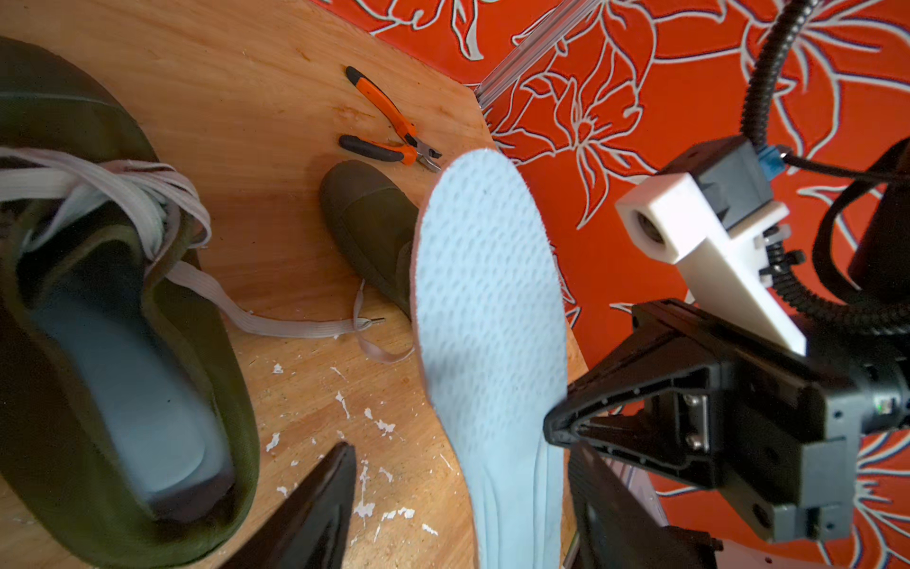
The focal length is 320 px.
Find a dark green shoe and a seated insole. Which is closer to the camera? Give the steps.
Dark green shoe: pixel (368, 210), depth: about 29.6 cm
Seated insole: pixel (162, 427), depth: about 16.5 cm
Comparison: 16.5 < 29.6
Closer to the camera: seated insole
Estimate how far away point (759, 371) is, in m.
0.133
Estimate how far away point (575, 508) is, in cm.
9.0
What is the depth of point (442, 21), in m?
0.545
